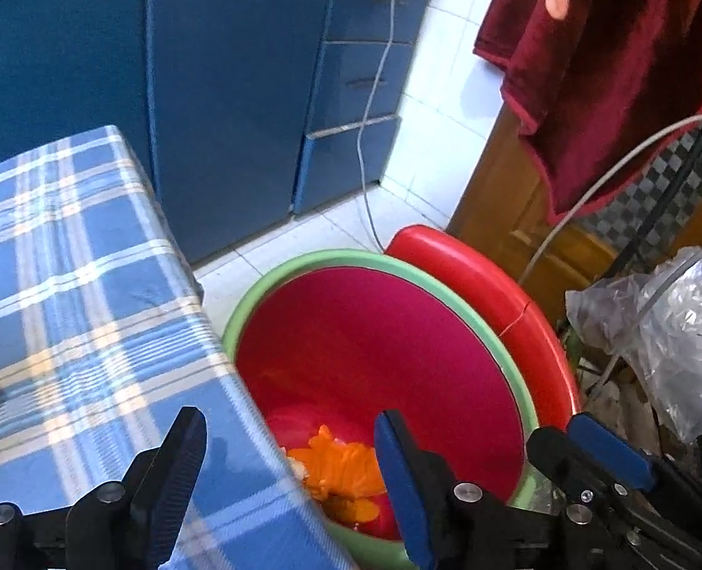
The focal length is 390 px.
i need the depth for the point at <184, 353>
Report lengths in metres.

About 0.168 m from the camera.

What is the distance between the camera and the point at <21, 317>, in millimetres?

153 mm from the camera.

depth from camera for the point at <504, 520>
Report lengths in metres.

Maybe 0.066 m.

